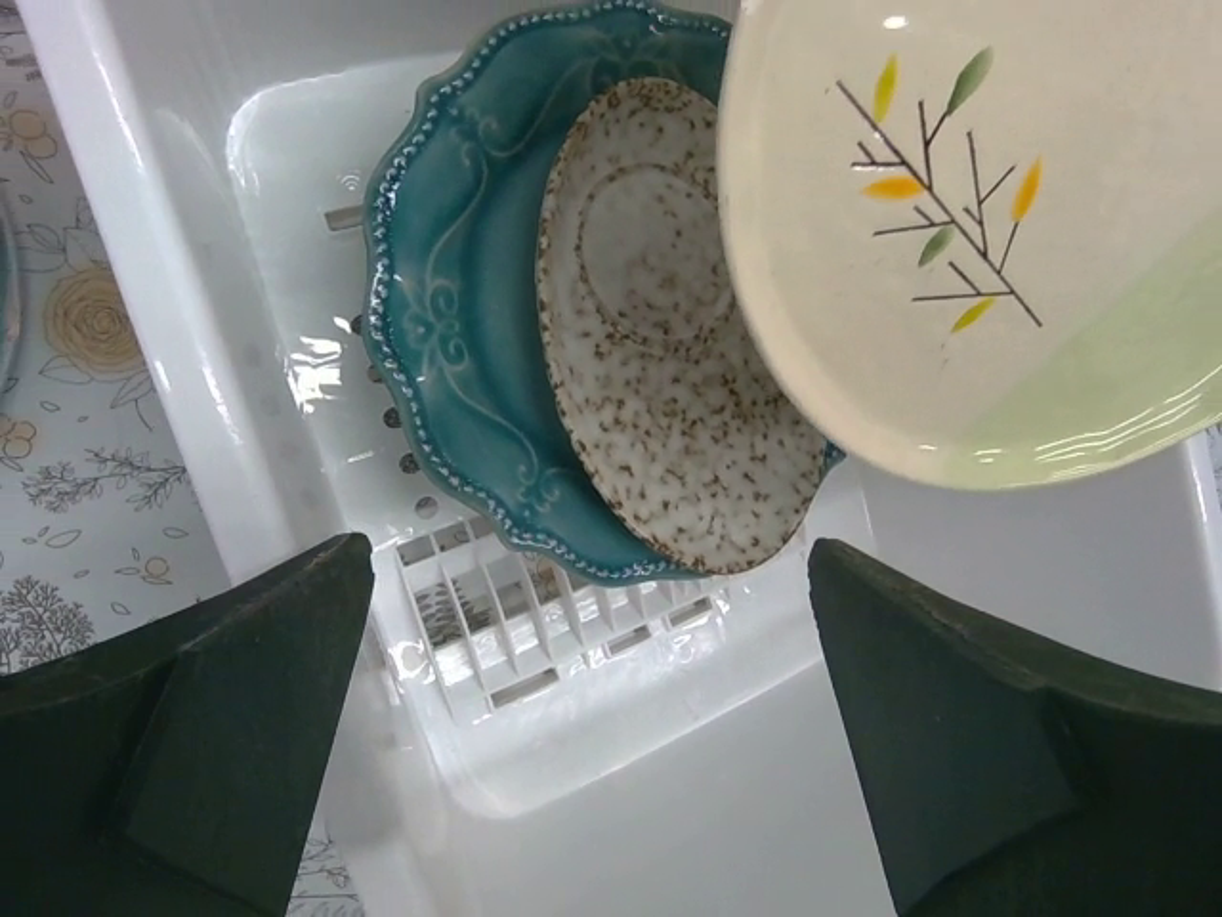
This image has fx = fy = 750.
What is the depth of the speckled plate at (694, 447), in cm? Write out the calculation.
Actual size ≈ 16.6 cm
Edges: (588, 110), (740, 570)
Size in the image = √((740 − 588)² + (570 − 110)²) = 484 px
Distance = focal length × actual size / size in the image = 750 × 16.6 / 484 = 25.7 cm
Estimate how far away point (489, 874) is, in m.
0.27
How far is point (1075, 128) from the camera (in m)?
0.18
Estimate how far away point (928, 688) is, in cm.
9.7
